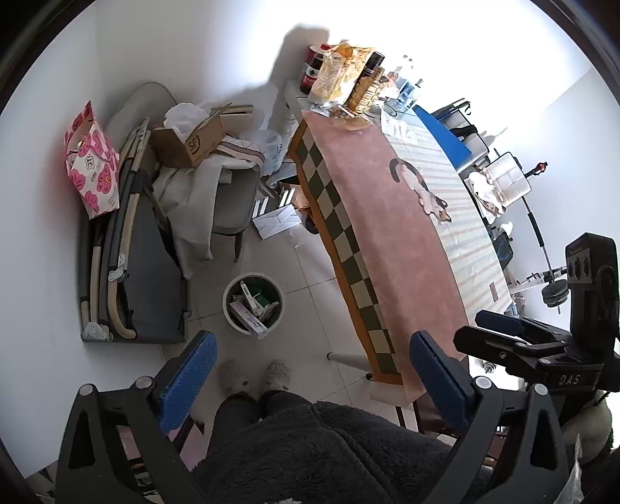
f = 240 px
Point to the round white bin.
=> (254,302)
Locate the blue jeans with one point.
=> No blue jeans in view, so I can't say.
